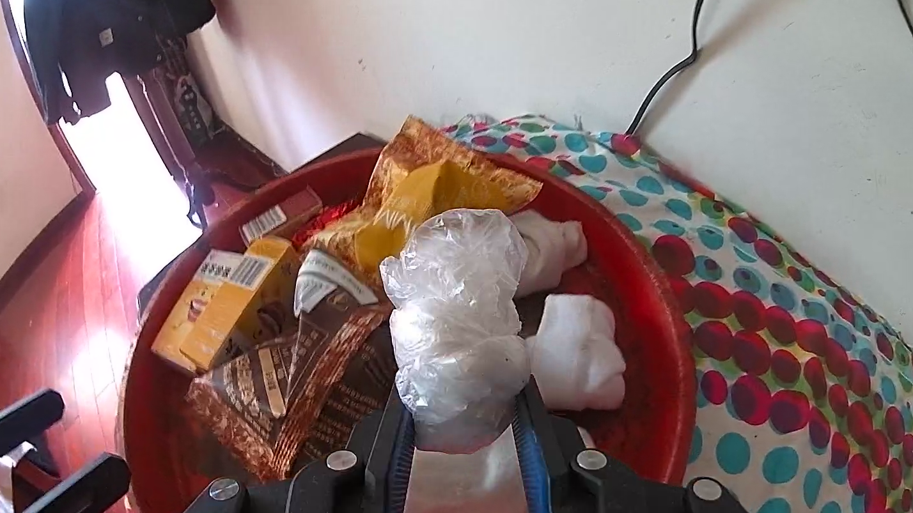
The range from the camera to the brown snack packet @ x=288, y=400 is 0.132m.
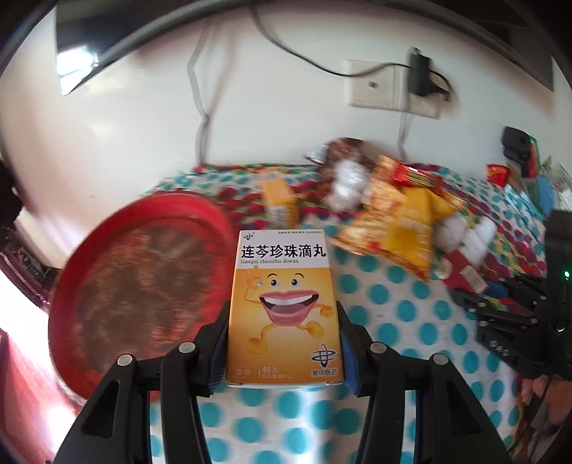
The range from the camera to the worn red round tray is 0.249m.
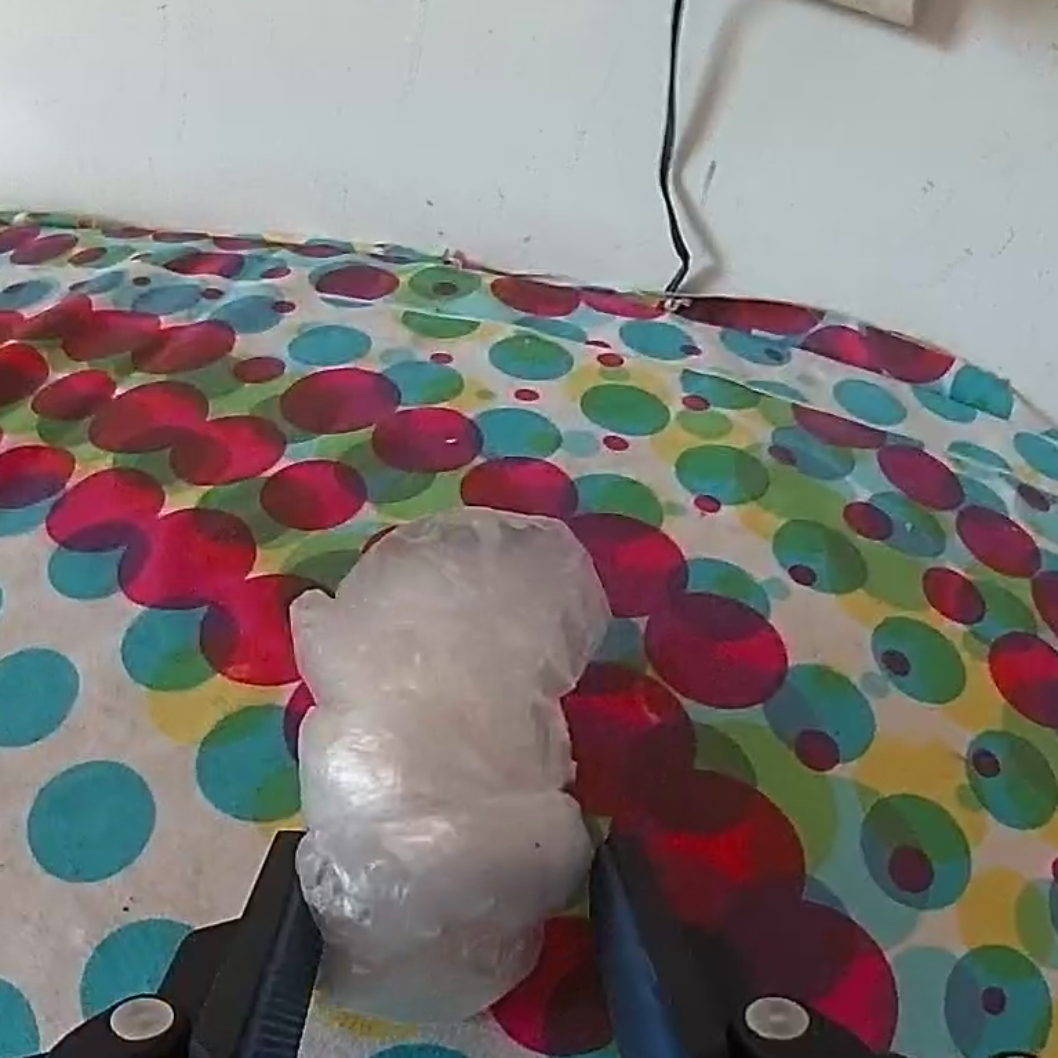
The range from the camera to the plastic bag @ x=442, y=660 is 0.109m.
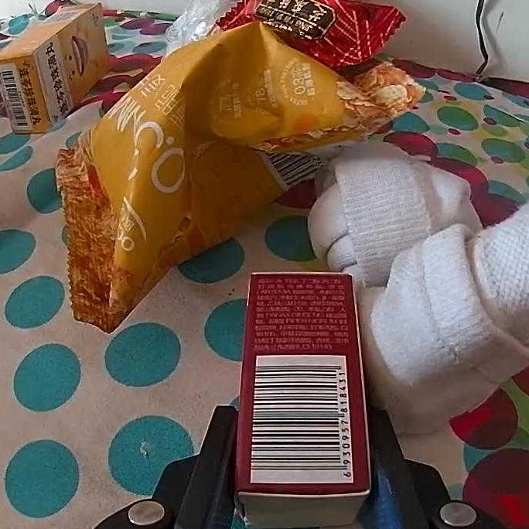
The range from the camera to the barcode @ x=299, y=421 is 0.101m.
